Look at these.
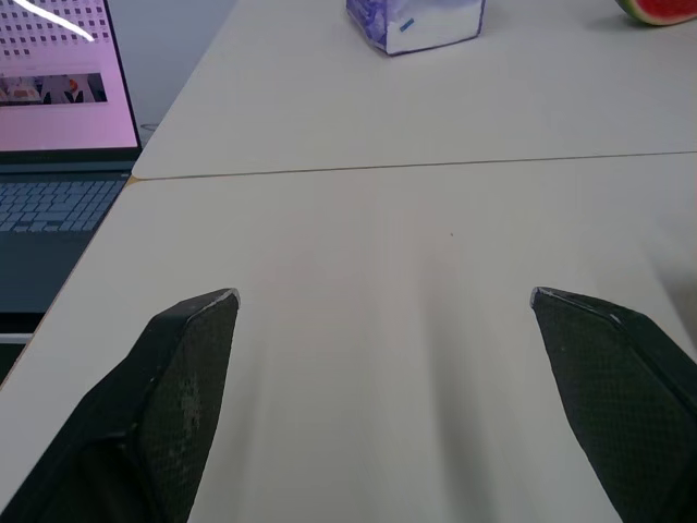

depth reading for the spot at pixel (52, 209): 50.5 centimeters
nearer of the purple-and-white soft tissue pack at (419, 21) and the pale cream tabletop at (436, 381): the pale cream tabletop
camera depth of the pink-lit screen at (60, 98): 54.4 centimeters
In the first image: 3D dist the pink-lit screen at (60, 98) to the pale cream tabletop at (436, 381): 61.0 centimeters
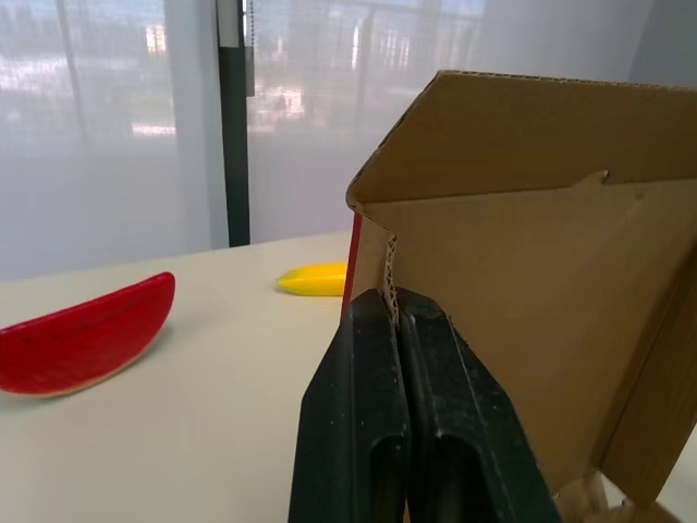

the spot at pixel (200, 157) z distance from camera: 68.3 centimeters
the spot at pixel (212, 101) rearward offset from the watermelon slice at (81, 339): 35.3 centimeters
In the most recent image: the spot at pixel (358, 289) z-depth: 10.0 centimeters
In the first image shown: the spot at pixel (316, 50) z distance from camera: 40.3 centimeters
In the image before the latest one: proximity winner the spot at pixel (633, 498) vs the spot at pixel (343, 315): the spot at pixel (633, 498)
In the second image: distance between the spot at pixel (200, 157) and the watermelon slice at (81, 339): 44.6 centimeters
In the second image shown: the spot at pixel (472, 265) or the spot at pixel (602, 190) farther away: the spot at pixel (602, 190)
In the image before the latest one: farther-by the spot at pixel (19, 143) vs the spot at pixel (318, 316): 38.3 centimeters
